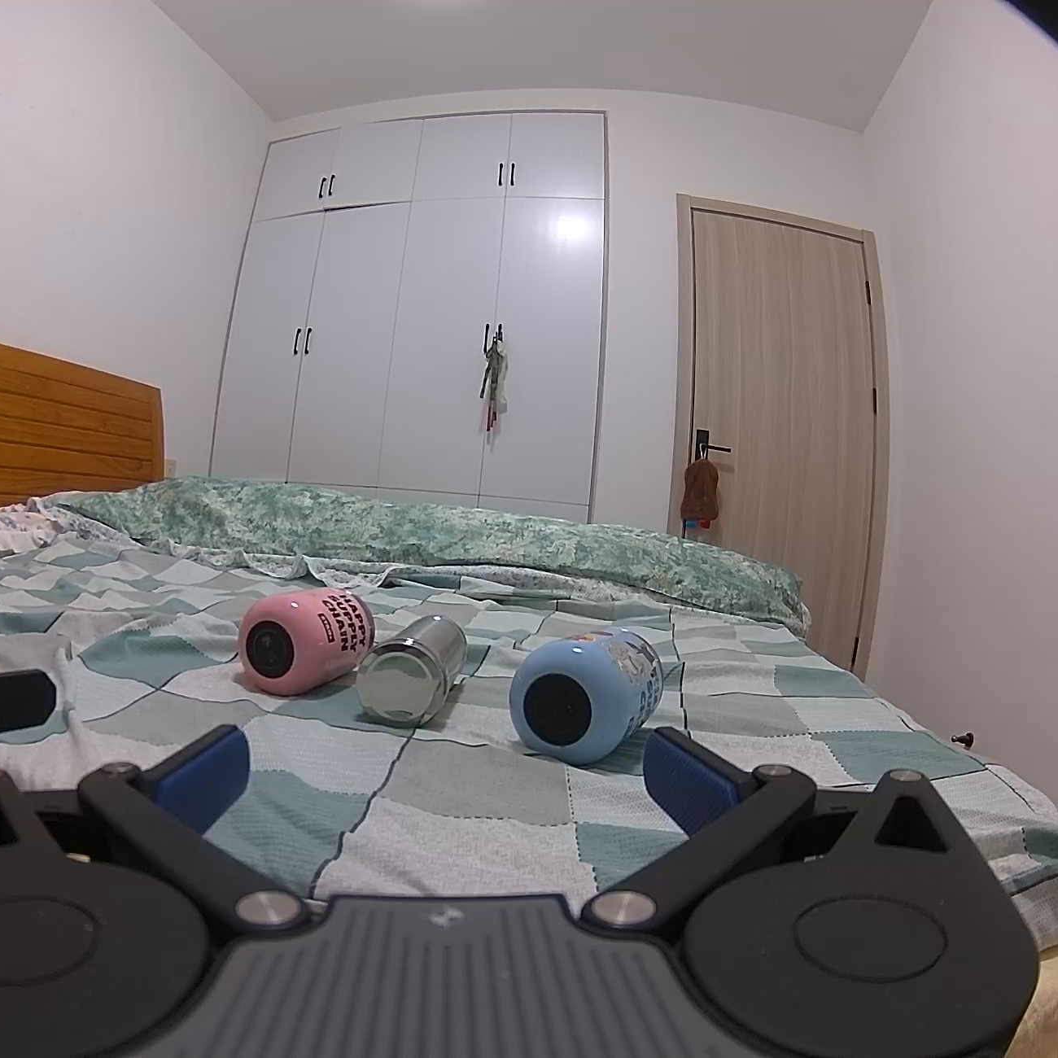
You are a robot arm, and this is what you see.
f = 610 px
Input: How far does the camera sit from the pink cup at (306, 644)? Reply in plain English.
Output: The distance between the lens and the pink cup at (306, 644) is 453 millimetres.
Input: What width must the gripper clear to close on the pink cup at (306, 644)? Reply in plain English.
Output: To grasp the pink cup at (306, 644), the gripper must open about 77 millimetres.
Input: Estimate how far from the lens the checked bedspread at (489, 815) is. Reply in plain English.
Output: In this image, the depth of the checked bedspread at (489, 815) is roughly 276 millimetres.
